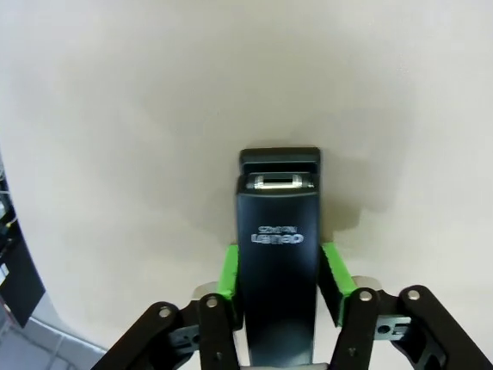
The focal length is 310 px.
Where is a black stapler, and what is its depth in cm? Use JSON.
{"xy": [280, 241], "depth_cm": 10.2}
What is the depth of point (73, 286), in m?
0.20
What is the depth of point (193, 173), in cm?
13.9
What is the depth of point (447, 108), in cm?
11.2
